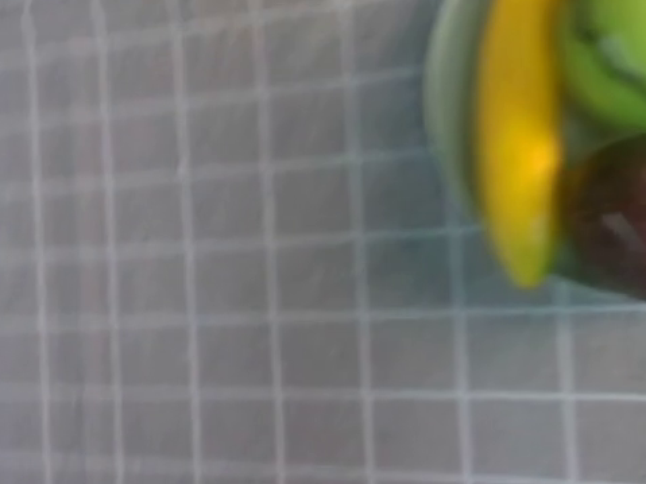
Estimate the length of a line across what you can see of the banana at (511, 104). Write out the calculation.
Real span: about 3.9 cm
Opposite edges: (474, 98), (560, 112)
Span in pixels = sqrt((560 - 474)^2 + (112 - 98)^2) = 87 px
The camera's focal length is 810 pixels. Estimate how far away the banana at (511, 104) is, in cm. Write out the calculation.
Distance = focal length * real span / span in pixels = 810 * 3.9 / 87 = 36.3 cm
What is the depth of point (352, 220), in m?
0.410
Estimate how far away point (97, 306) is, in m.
0.466
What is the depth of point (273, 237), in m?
0.426
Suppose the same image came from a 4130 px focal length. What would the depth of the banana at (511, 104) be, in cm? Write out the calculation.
Distance = focal length * real span / span in pixels = 4130 * 3.9 / 87 = 185.1 cm
